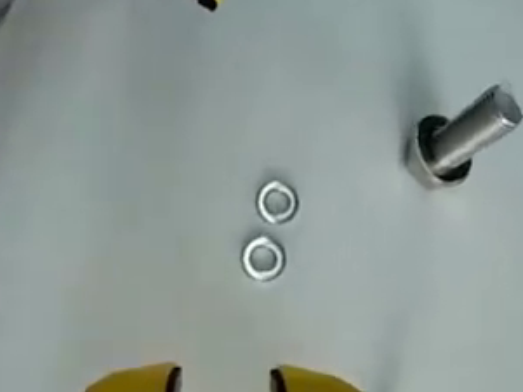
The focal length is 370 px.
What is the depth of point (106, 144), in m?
0.169
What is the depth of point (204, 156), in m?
0.167
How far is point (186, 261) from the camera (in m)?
0.155
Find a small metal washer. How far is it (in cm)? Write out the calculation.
Pixel: (259, 243)
Edge pixels: (263, 236), (263, 281)
Apparent span = 281 - 236 = 45 px
True span ≈ 1.9 cm
Depth = focal length · true span / apparent span = 370 · 1.9 / 45 = 15.6 cm
